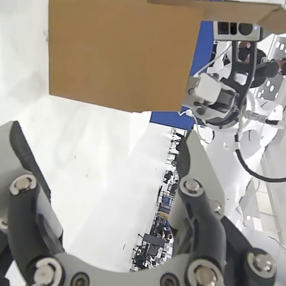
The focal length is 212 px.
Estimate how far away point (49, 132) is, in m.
0.204
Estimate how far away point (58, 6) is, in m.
0.161
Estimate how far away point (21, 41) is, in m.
0.149
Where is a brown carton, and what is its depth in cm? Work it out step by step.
Location: (119, 53)
Endpoints: (173, 110), (177, 0)
Size in pixels = √((177 − 173)² + (110 − 0)²) = 110 px
Physical size ≈ 7.5 cm
Depth = focal length × physical size / size in pixels = 212 × 7.5 / 110 = 14.5 cm
